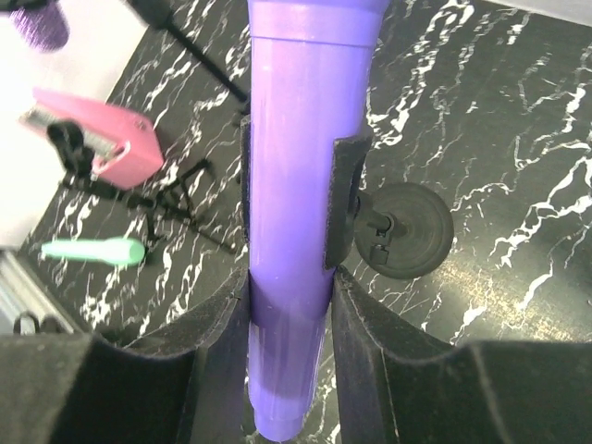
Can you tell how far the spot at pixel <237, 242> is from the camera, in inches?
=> 20.9 in
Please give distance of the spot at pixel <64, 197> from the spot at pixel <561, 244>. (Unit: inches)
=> 31.5 in
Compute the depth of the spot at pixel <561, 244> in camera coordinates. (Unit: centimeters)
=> 38.0 cm
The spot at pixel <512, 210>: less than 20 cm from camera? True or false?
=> false
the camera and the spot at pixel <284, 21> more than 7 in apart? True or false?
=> false
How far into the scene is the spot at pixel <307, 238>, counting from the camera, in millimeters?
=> 112 mm
